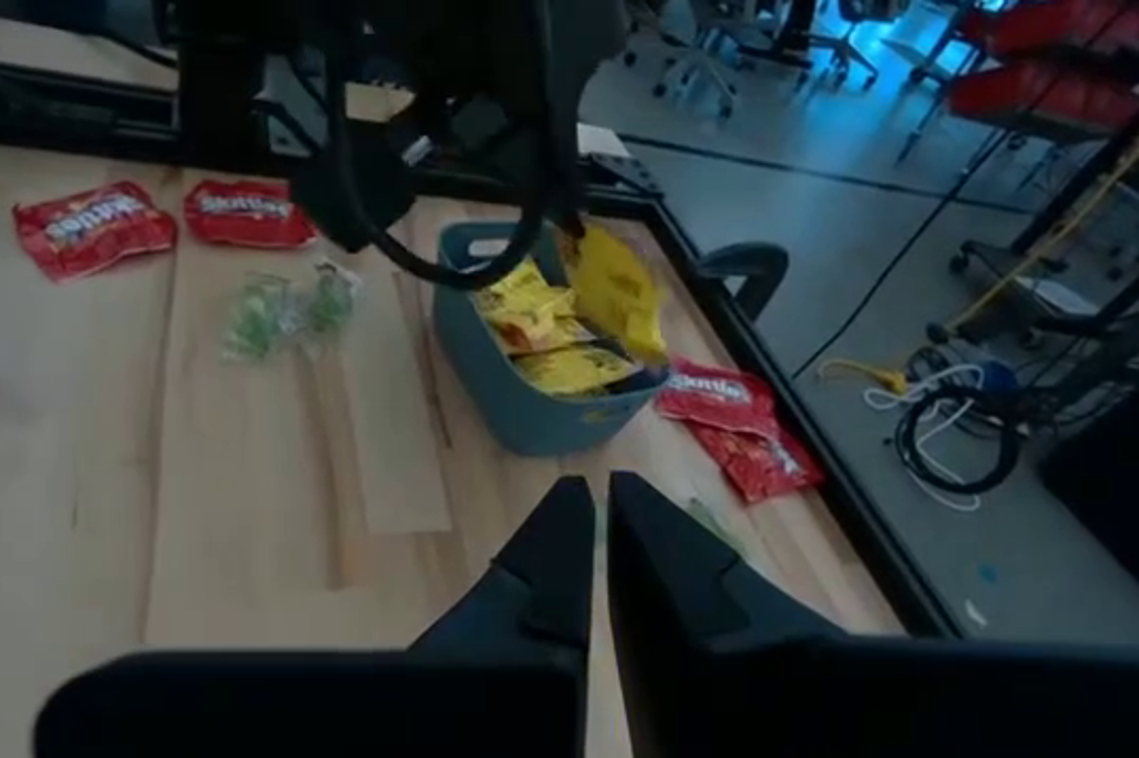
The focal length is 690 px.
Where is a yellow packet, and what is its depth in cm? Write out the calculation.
Position in the image: (619, 297)
Edge pixels: (596, 225), (634, 355)
Size in pixels = √((634 - 596)² + (355 - 225)²) = 135 px
True size ≈ 6.3 cm
Depth = focal length × true size / size in pixels = 690 × 6.3 / 135 = 32.2 cm
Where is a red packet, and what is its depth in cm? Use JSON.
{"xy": [100, 225], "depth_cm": 40.2}
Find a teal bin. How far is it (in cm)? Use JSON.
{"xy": [543, 424], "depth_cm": 36.6}
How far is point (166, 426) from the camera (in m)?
0.34
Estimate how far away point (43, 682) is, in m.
0.25
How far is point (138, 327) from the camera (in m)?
0.37
